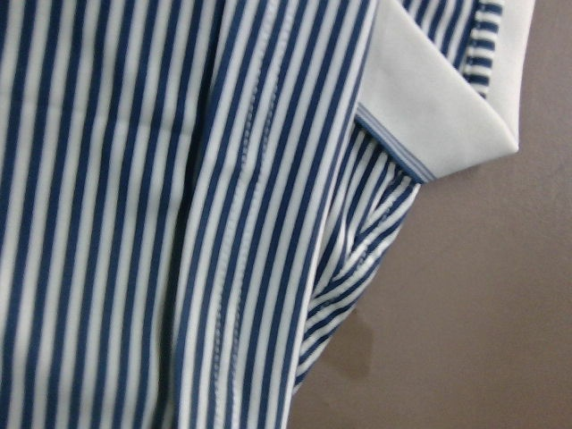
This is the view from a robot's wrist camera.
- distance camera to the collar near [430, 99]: 15 centimeters
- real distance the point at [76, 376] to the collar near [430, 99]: 15 centimeters
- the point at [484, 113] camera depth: 15 centimeters
